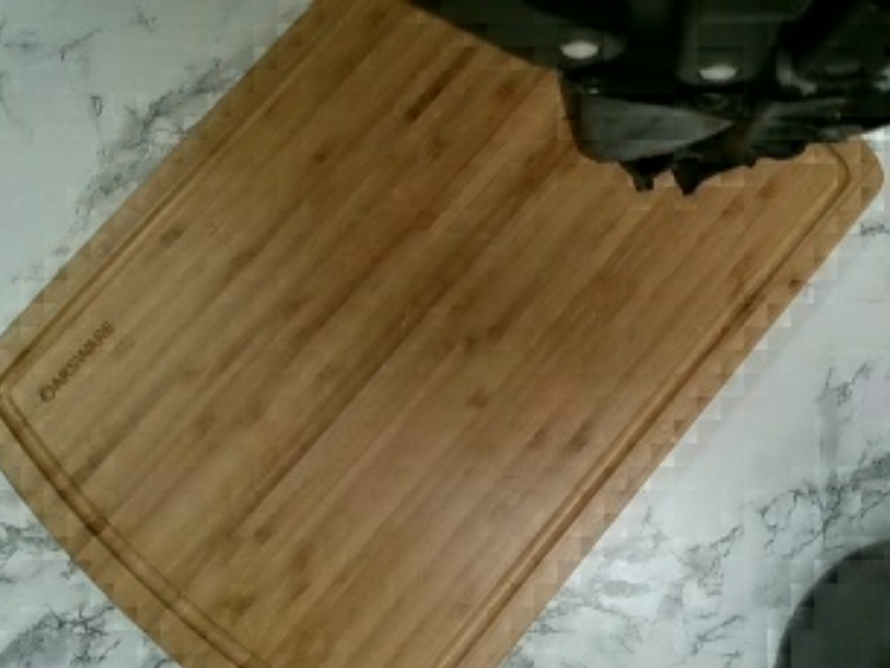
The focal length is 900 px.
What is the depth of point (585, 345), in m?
0.444
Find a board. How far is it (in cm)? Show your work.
Location: (392, 380)
Opposite edges: (189, 138), (633, 494)
Span in the image = √((633 − 189)² + (494 − 138)²) = 569 px
Physical span ≈ 29.5 cm
Depth = focal length × physical span ÷ span in the image = 900 × 29.5 ÷ 569 = 46.7 cm
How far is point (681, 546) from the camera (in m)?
0.436
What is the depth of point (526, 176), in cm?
46.2
